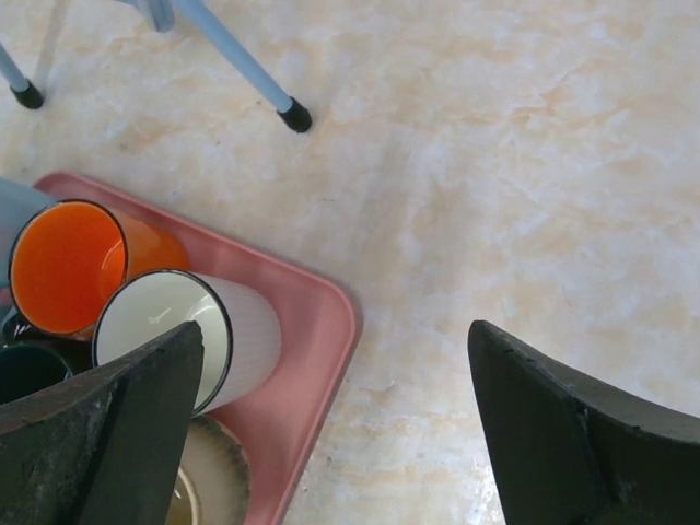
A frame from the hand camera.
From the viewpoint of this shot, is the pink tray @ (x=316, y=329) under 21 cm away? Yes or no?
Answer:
No
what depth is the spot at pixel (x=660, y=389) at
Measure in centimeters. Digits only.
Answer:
31
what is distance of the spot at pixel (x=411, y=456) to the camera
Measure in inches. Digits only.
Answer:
13
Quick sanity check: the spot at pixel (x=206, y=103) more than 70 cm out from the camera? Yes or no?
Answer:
No
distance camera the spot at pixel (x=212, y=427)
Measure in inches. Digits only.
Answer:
12
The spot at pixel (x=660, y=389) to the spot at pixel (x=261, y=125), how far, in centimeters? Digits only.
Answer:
35
